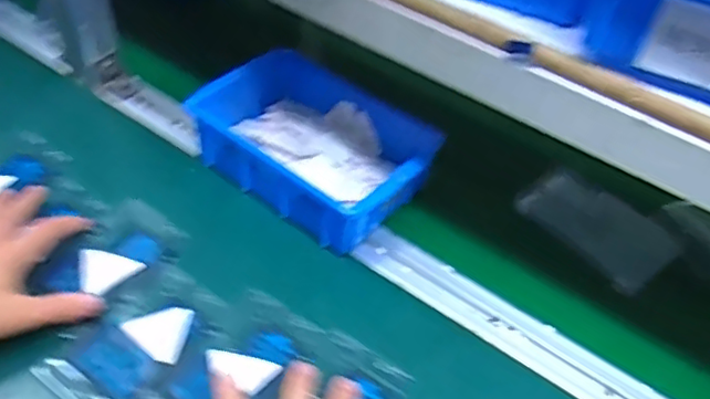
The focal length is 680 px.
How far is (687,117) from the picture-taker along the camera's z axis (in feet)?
1.241

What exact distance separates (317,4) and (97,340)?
0.291 meters

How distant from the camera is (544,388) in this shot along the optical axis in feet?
1.679

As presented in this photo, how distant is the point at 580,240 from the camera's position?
601 millimetres

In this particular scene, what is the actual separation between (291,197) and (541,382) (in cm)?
24.6

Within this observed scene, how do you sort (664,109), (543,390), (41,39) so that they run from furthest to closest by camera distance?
1. (41,39)
2. (543,390)
3. (664,109)

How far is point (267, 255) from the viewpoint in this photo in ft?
1.922

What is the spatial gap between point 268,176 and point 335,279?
10.5 cm

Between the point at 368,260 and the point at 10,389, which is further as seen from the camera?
the point at 368,260

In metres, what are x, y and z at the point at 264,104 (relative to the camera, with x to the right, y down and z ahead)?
(-0.088, -0.093, 0.658)

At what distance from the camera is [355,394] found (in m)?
0.474

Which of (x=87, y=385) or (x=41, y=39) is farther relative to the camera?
(x=41, y=39)

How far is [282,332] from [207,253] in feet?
0.386

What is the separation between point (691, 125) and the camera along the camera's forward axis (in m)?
0.378

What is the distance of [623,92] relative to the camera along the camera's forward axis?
15.48 inches

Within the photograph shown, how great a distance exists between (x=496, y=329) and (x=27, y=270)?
14.53 inches

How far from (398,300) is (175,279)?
0.594 feet

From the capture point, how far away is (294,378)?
0.476m

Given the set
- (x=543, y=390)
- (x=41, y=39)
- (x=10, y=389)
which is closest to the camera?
(x=10, y=389)

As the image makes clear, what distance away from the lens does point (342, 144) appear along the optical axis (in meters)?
0.624

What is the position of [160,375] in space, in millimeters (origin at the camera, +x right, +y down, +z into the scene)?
(-141, 127, 483)

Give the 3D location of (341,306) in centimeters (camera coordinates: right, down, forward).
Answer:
(-1.1, 8.6, 54.2)
